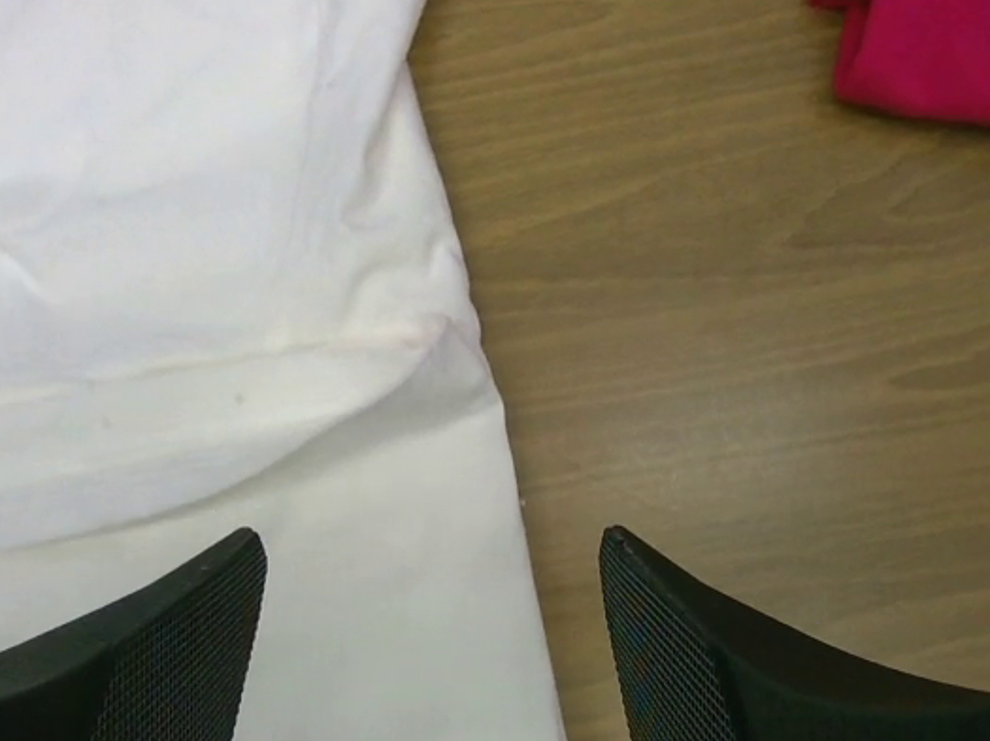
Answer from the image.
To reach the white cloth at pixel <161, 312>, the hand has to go left.
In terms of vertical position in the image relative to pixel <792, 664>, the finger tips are further up.
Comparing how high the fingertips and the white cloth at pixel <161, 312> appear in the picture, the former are lower.
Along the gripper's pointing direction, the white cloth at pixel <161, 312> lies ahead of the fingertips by 15 cm.
